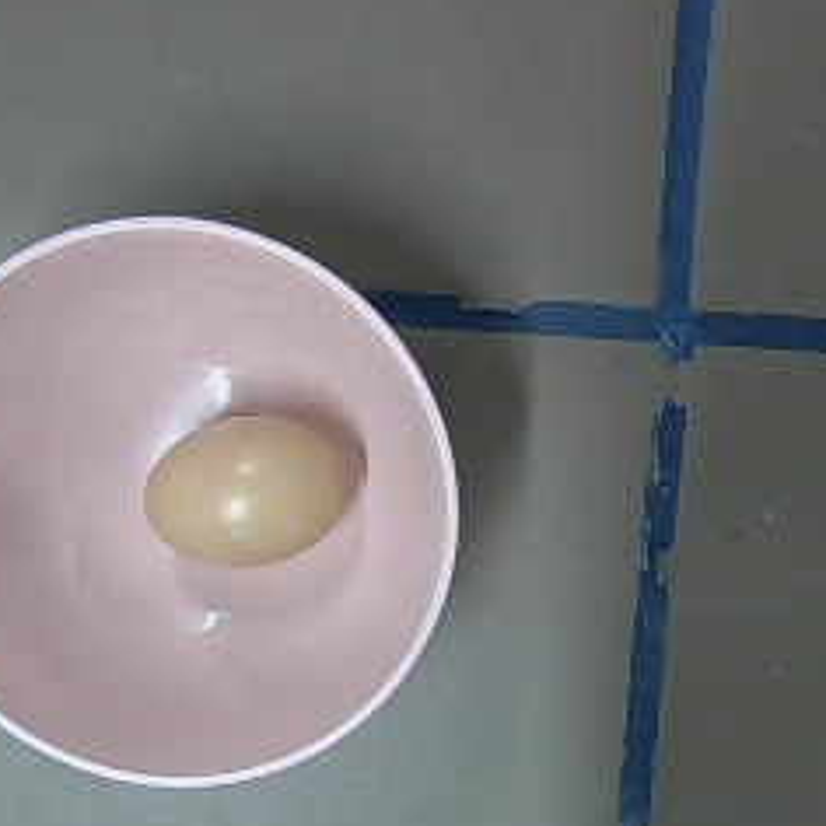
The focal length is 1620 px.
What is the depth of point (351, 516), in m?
0.481
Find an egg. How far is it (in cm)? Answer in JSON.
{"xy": [250, 491], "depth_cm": 45.6}
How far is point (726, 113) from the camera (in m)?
0.465
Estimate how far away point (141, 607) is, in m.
0.492
